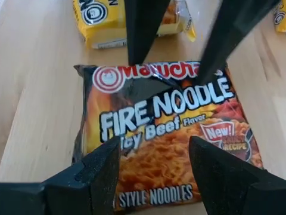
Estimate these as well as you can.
(1) Does the Maruchan logo at (123, 78) lie on the left-hand or right-hand side of the gripper?
Solution: left
(2) How far does the hand have to reach forward to get level with the Maruchan logo at (123, 78)?
Solution: roughly 48 mm
